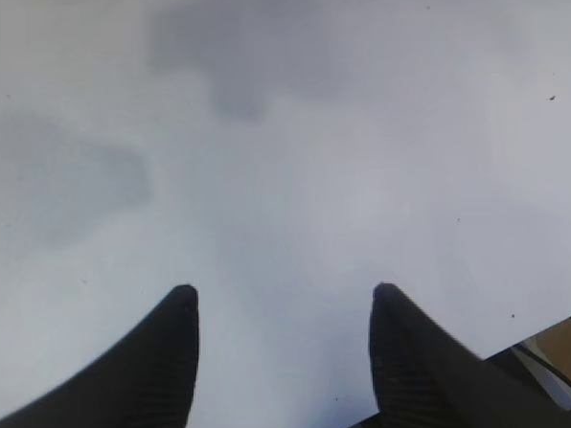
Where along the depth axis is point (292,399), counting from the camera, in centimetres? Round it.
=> The camera is 26 centimetres from point (292,399).
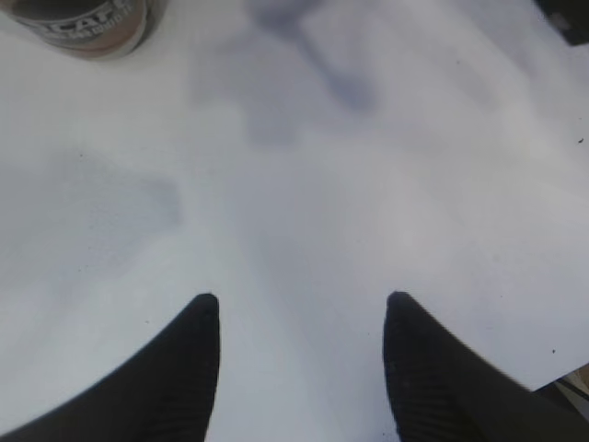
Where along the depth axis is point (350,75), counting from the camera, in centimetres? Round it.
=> The camera is 24 centimetres from point (350,75).
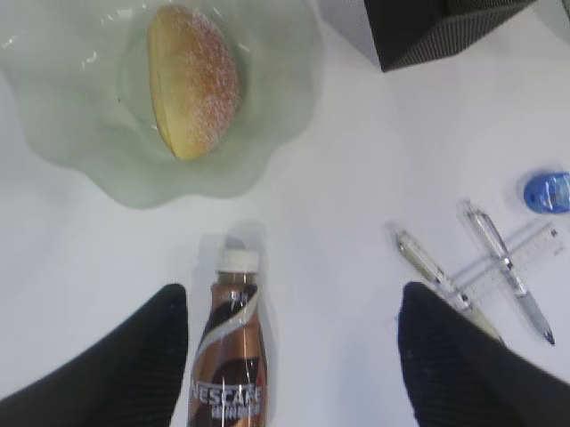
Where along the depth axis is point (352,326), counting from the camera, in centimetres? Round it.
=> The camera is 37 centimetres from point (352,326).
